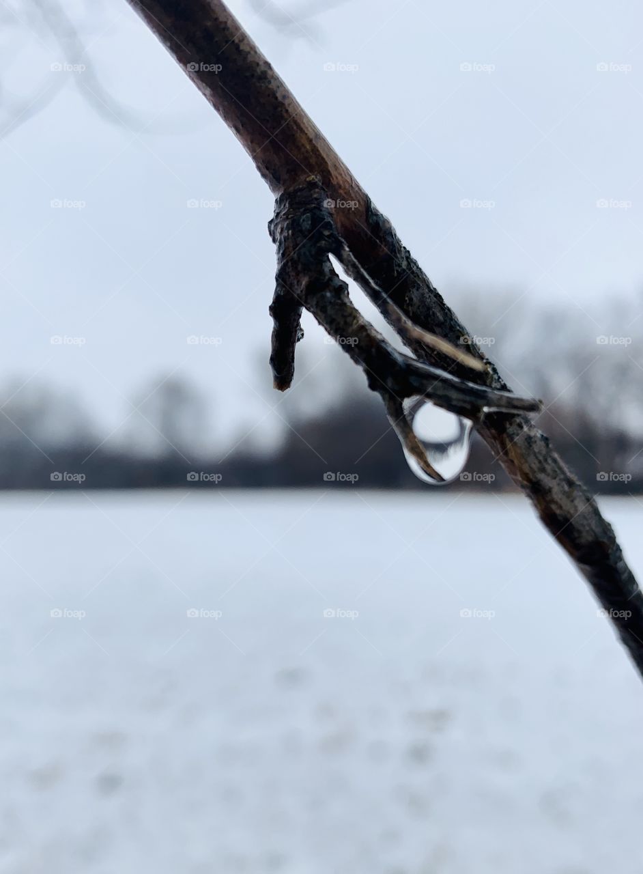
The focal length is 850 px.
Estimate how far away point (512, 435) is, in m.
0.059
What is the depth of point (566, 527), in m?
0.058
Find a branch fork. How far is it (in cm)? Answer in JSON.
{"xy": [360, 336], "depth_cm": 5.1}
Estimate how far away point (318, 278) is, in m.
0.054
